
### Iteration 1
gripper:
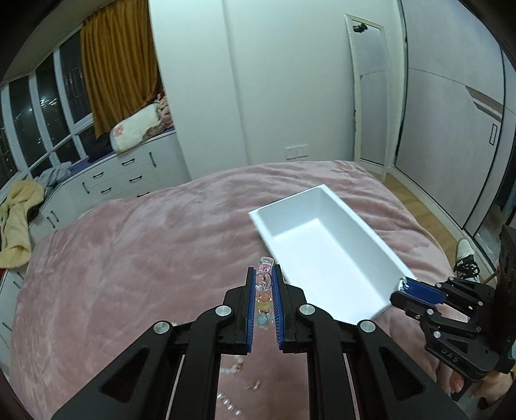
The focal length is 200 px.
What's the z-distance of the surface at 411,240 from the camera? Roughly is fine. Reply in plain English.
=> About 371 mm.
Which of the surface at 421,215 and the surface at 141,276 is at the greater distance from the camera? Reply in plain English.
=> The farther one is the surface at 421,215.
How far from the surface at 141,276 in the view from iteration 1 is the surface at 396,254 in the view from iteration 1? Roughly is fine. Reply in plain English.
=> About 603 mm, straight-line.

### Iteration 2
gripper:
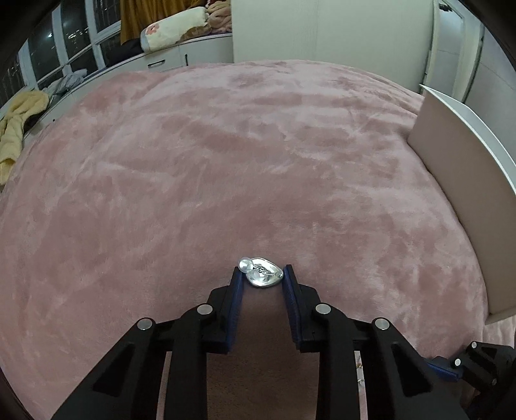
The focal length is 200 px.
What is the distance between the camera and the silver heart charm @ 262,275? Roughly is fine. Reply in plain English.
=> The depth is 121 mm.
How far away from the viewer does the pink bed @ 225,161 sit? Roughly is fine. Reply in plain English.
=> I'd say 177 mm.
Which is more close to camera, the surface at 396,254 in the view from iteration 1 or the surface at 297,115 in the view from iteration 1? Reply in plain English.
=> The surface at 396,254 in the view from iteration 1, it seems.
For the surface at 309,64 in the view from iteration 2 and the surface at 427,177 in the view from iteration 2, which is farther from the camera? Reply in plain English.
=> The surface at 309,64 in the view from iteration 2 lies farther out.

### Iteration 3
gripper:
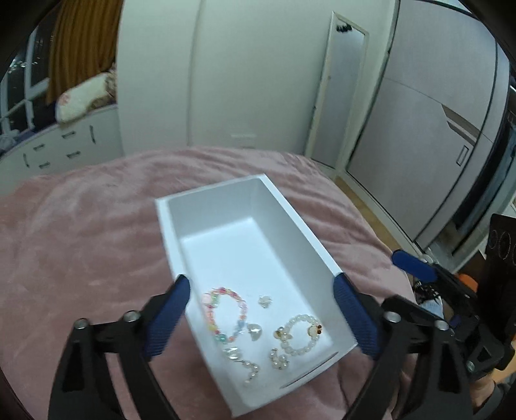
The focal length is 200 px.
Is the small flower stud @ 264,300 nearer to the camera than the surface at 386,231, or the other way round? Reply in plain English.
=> It's the small flower stud @ 264,300.
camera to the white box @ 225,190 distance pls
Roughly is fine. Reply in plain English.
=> The depth is 314 mm.
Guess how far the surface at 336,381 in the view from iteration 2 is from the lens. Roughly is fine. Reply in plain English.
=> It's 41 mm away.
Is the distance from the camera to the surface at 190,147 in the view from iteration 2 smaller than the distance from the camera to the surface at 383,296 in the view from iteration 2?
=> Nope
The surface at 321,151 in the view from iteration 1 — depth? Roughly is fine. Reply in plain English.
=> Estimated at 1389 mm.
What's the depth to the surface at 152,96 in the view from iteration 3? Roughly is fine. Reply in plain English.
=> Close to 737 mm.
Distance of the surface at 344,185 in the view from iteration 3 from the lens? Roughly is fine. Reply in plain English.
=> The camera is 1731 mm from the surface at 344,185 in the view from iteration 3.
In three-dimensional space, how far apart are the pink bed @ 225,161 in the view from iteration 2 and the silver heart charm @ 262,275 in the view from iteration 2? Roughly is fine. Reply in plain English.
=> I get 110 mm.
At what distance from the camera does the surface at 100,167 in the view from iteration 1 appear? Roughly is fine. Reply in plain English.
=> About 1243 mm from the camera.
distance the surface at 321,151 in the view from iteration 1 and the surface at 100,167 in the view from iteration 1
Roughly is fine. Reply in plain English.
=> My estimate is 1839 mm.
